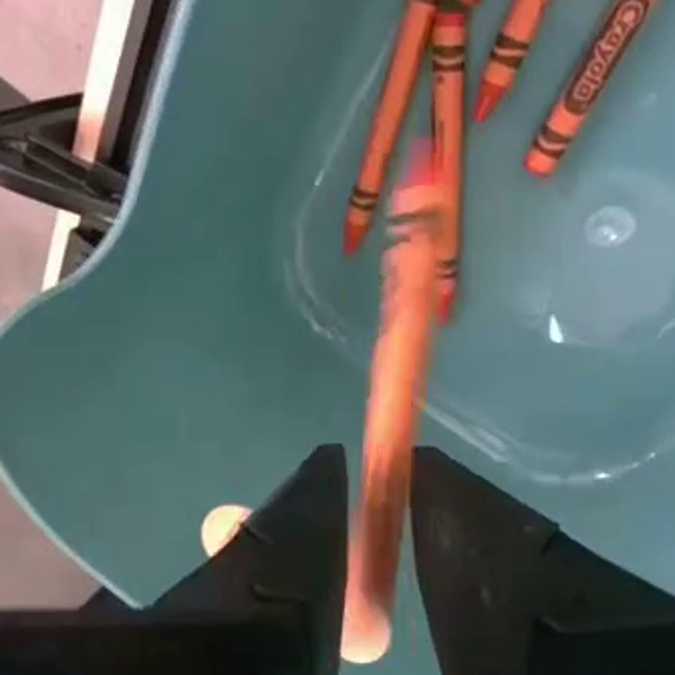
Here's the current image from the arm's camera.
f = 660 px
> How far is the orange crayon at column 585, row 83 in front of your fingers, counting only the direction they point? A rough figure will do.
about 84mm
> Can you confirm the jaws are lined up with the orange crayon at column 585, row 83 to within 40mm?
nope
